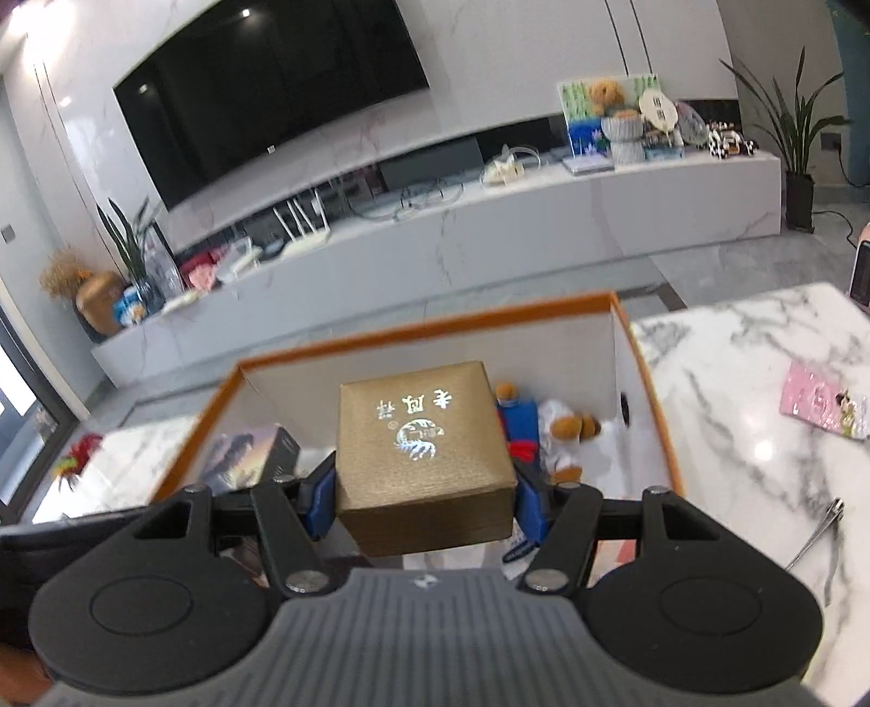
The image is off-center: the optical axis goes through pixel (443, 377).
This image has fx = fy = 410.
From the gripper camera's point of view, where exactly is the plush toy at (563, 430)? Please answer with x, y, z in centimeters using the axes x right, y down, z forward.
(8.1, 3.9, 23.5)
